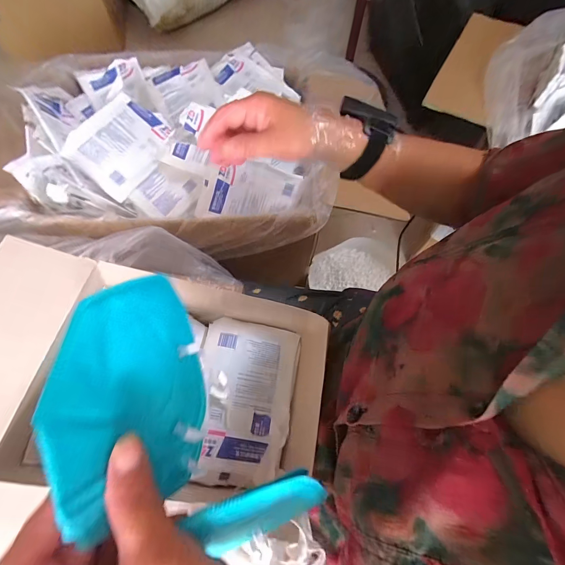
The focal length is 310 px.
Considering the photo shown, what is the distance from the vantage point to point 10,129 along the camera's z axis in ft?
2.137

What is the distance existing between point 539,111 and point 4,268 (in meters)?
0.881

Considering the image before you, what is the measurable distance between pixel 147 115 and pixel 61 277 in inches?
16.40

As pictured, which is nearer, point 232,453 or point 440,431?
point 440,431

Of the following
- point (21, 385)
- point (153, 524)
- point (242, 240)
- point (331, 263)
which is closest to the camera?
point (153, 524)

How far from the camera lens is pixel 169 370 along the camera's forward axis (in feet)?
0.687

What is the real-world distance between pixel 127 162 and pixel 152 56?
41.3 centimetres

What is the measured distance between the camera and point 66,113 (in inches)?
26.56

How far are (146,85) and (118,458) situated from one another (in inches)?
28.74

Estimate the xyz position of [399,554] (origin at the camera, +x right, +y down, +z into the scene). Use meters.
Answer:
(0.062, 0.143, 0.165)

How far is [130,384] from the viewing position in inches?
7.15

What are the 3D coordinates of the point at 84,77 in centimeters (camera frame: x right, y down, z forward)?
(-42.7, -44.3, 67.7)

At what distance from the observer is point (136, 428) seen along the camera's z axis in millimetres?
180

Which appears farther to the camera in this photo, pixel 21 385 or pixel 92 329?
pixel 21 385

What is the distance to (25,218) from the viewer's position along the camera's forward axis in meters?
0.556

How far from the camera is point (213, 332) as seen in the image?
0.420 m

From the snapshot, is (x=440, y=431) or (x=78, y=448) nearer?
(x=78, y=448)

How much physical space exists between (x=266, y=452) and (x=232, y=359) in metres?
0.118

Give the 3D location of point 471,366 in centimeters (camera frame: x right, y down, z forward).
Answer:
(10.6, 4.7, 17.6)

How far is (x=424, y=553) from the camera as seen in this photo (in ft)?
0.517

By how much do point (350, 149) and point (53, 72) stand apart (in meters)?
0.813

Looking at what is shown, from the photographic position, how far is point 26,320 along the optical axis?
287 millimetres

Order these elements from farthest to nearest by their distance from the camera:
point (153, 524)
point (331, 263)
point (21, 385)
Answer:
1. point (331, 263)
2. point (21, 385)
3. point (153, 524)
